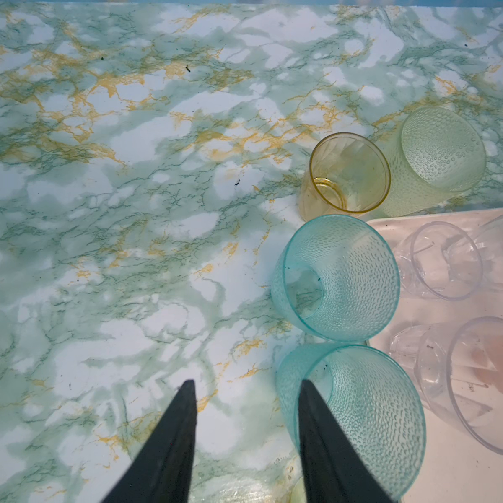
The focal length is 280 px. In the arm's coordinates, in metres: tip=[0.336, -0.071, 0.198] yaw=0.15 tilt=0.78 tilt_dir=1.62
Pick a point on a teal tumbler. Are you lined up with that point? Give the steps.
Teal tumbler: pixel (316, 306)
Where the gripper would land, going straight down: (224, 354)
Offset right in the picture ≈ 0.093 m
Offset up in the picture ≈ 0.042 m
Picture right, in the arm's axes = (cos(yaw), sin(yaw)) = (cos(0.15), sin(0.15)) = (0.989, 0.149)
Picture up, in the arm's axes = (-sin(yaw), cos(yaw)) = (-0.149, 0.989)
Move = offset right × picture right + offset up × picture up = 0.093 × (0.989, 0.149) + 0.042 × (-0.149, 0.989) = (0.086, 0.055) m
Goal = tip + move = (0.336, -0.071) + (0.086, 0.055) = (0.422, -0.016) m
Distance to move = √(0.086² + 0.055²) = 0.102 m
Lined up (within 0.02 m)? 0.102 ≥ 0.02, so no
